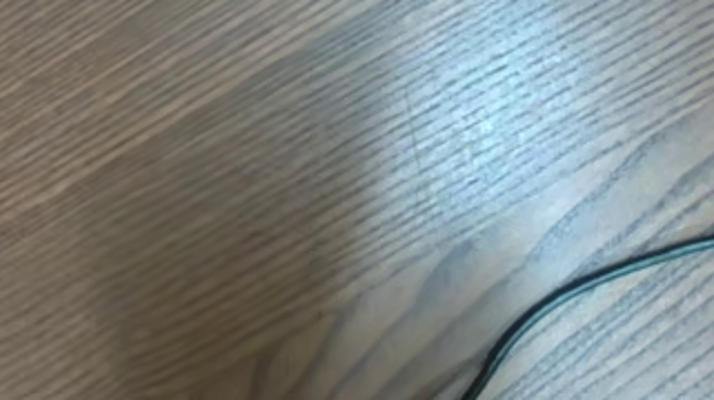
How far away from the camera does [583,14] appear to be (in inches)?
10.29

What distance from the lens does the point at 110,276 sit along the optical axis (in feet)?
0.90

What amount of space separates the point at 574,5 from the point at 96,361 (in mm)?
222

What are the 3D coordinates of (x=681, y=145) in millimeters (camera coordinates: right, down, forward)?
(119, -20, 260)

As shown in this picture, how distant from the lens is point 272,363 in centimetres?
27.1

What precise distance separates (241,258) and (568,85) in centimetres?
13.6

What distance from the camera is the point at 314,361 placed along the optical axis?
0.27 metres

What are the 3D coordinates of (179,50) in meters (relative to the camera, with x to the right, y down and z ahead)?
(-0.065, -0.055, 0.271)

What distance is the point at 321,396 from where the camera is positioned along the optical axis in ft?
0.89

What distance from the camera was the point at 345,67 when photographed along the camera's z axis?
0.27 meters

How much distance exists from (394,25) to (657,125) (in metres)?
0.10

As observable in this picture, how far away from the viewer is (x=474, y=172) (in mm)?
265

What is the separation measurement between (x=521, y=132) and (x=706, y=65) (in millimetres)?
71

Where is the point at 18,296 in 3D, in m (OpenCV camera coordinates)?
(-0.128, 0.037, 0.277)

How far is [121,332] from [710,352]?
0.22m

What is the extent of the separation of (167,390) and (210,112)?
0.11m

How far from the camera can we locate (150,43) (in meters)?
0.27

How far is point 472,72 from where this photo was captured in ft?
0.87
